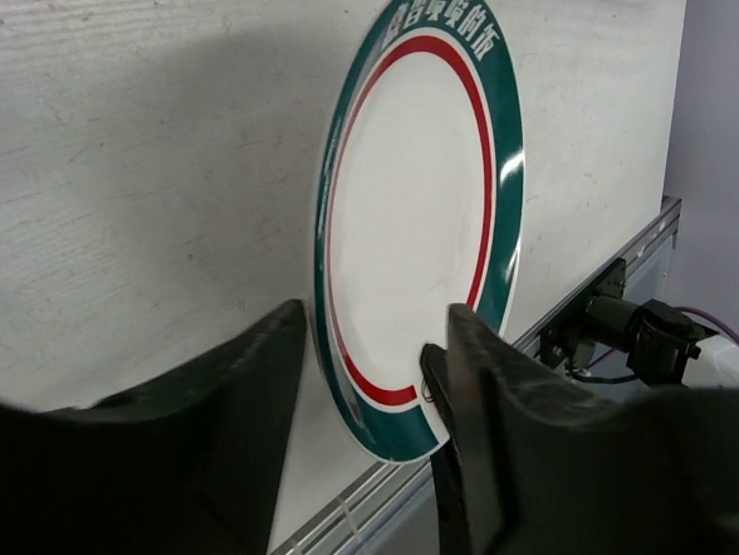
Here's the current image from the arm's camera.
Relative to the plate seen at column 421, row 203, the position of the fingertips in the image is lower.
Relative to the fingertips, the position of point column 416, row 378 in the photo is lower.
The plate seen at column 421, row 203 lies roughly 3.8 in from the fingertips.
